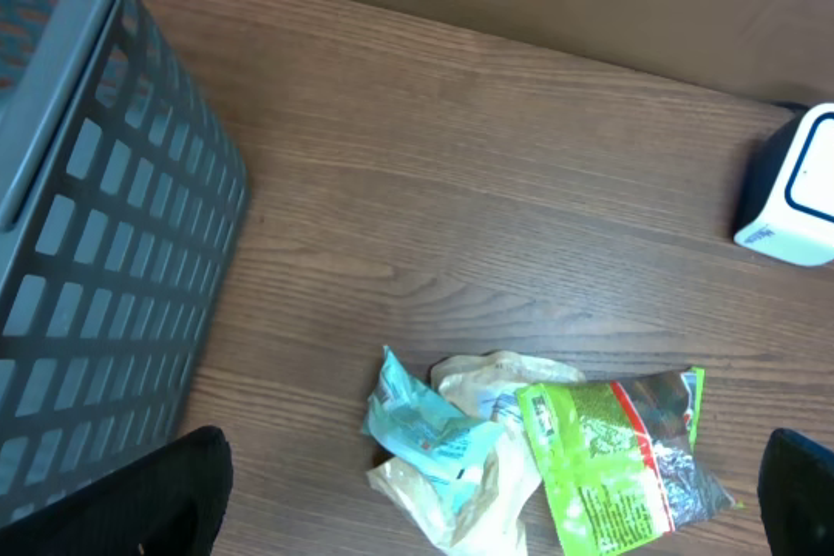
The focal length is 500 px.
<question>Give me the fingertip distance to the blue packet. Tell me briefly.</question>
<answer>Close to 290 millimetres.</answer>
